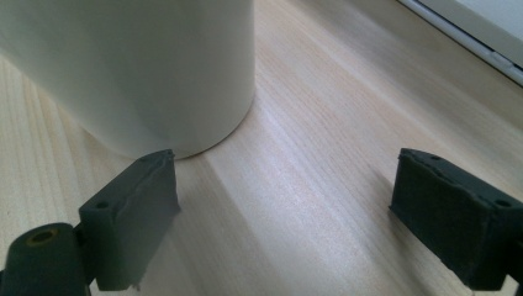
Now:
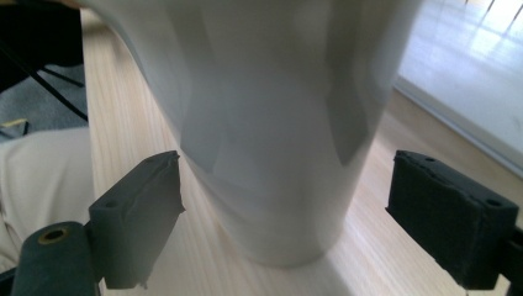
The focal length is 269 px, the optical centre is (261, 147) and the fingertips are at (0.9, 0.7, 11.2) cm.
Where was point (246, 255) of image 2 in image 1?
[118, 155]
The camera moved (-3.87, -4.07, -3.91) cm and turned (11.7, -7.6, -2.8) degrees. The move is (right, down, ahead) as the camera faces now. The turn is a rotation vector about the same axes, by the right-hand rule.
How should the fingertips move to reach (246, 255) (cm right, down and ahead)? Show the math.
Same point in image 1: (118, 155)
Lens distortion: small
Without the rotation = (118, 155) rotated by (-11.7, 7.6, 2.8) degrees = (157, 203)
Parallax in x = 157 − 246 = -89 px
Pixels from centre = 157 − 261 = -104 px
Depth = (focal length × move right − pixels from centre × move ahead) ÷ parallax = (269 × (-3.87) − (-104) × (-3.91)) ÷ (-89) = (-1041.03 − 406.64) ÷ (-89) = -1447.67 ÷ (-89) = 16.3 cm
Right of the camera = (x − centre x) × depth ÷ focal length = (246 − 261) × 16.3 ÷ 269 = -0.9 cm
Down from the camera = (y − centre y) × depth ÷ focal length = (255 − 147) × 16.3 ÷ 269 = 6.5 cm
Offset = (right, down, depth) − fingertips = (-0.9, 6.5, 16.3) − (0.9, 0.7, 11.2) = (-1.8, 5.8, 5.1) cm
If I closed now, would that point be between the fingertips? no
